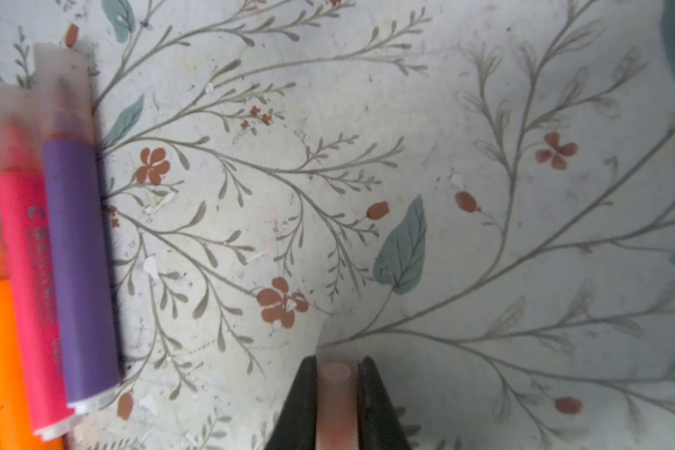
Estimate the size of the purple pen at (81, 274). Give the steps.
Actual size ≈ 13.7 cm
Opposite edges: (58, 47), (96, 410)
Apparent size = √((96 - 58)² + (410 - 47)²) = 365 px
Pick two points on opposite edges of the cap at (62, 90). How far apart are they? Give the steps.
Actual size ≈ 3.9 cm
Opposite edges: (59, 47), (67, 139)
Apparent size = √((67 - 59)² + (139 - 47)²) = 92 px
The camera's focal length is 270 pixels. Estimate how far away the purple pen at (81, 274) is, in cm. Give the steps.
Depth = focal length × actual size / apparent size = 270 × 13.7 / 365 = 10.1 cm
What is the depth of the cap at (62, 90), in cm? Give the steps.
Depth = focal length × actual size / apparent size = 270 × 3.9 / 92 = 11.4 cm
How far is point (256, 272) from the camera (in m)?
0.104
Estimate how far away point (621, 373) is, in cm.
8.6
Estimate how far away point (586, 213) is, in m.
0.088
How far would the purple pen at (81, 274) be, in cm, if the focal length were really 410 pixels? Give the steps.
Depth = focal length × actual size / apparent size = 410 × 13.7 / 365 = 15.4 cm
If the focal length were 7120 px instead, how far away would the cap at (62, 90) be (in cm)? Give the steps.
Depth = focal length × actual size / apparent size = 7120 × 3.9 / 92 = 301.8 cm
